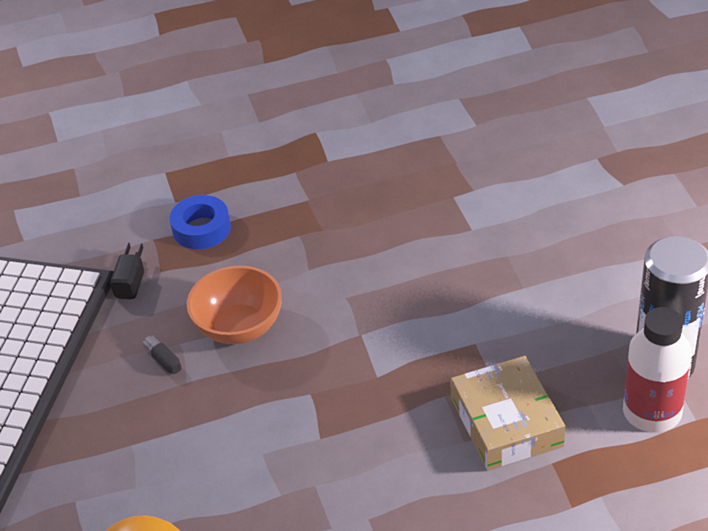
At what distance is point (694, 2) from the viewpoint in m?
1.604

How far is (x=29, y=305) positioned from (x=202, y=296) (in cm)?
16.2

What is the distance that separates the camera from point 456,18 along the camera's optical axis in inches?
63.49

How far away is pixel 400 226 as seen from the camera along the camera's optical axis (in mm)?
1375

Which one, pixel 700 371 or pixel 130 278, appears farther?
pixel 130 278

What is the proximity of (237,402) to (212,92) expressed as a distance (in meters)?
0.443

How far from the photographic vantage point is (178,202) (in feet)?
4.663

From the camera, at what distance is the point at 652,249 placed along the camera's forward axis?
1.142 meters

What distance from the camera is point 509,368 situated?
120.1 cm

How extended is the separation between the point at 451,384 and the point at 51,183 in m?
0.505

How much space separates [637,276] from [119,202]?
0.519 meters

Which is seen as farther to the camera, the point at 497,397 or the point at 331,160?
the point at 331,160

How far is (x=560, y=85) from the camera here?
151.4cm

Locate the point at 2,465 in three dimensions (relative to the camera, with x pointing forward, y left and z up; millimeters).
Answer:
(1177, 293, -167)

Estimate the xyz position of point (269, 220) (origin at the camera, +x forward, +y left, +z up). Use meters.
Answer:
(1.394, 0.083, 0.045)

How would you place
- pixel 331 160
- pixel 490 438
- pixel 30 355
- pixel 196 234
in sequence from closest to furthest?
pixel 490 438 → pixel 30 355 → pixel 196 234 → pixel 331 160

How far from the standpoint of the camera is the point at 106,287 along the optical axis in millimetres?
1329
